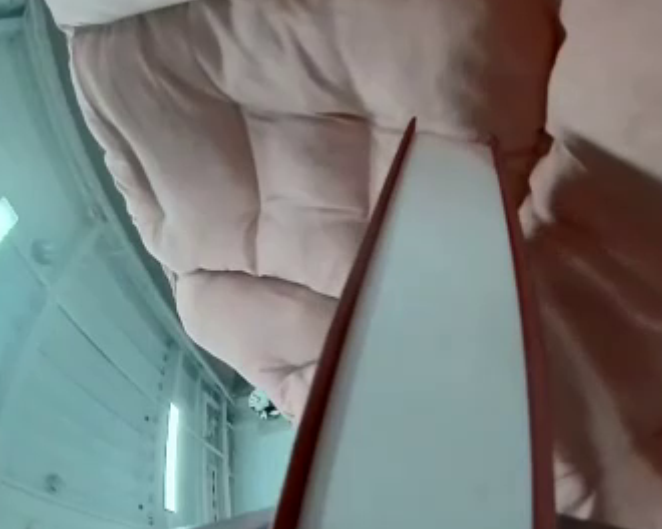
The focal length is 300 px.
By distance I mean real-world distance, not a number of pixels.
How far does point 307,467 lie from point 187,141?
361mm

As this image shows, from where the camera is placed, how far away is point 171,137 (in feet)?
1.097

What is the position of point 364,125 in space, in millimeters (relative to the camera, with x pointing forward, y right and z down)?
(272, 25, -124)

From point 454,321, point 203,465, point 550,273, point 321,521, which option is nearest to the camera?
point 321,521

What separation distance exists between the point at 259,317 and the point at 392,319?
1.226 ft

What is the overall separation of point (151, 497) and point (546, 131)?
13.135 feet

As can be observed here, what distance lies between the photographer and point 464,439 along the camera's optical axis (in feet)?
0.205

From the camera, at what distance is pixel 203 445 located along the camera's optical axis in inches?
149.62

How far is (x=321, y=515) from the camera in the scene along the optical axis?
5.7 centimetres

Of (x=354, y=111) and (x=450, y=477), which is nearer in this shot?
(x=450, y=477)

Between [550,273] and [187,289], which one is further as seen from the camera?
[187,289]

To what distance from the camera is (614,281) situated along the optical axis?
0.130 m

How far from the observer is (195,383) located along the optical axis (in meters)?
4.219

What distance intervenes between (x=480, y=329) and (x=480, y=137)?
0.544ft

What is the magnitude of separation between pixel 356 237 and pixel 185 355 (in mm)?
4573

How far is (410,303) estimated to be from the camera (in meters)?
0.094

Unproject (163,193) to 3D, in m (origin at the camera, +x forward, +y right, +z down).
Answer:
(0.387, -0.209, -0.095)

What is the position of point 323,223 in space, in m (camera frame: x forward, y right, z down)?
(0.350, -0.008, -0.045)

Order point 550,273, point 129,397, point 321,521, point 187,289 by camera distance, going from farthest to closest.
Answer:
point 129,397
point 187,289
point 550,273
point 321,521

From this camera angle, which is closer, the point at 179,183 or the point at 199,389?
the point at 179,183

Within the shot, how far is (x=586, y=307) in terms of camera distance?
147 millimetres

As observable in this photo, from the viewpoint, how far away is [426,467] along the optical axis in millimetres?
60

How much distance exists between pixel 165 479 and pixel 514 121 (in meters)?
3.647
